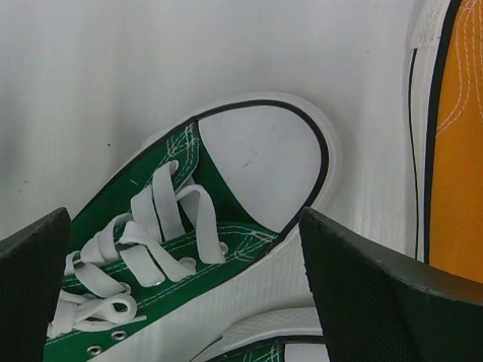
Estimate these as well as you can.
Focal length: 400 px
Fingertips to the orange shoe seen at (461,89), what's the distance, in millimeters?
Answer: 139
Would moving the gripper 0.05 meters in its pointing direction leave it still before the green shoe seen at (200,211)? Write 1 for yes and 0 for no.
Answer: 0
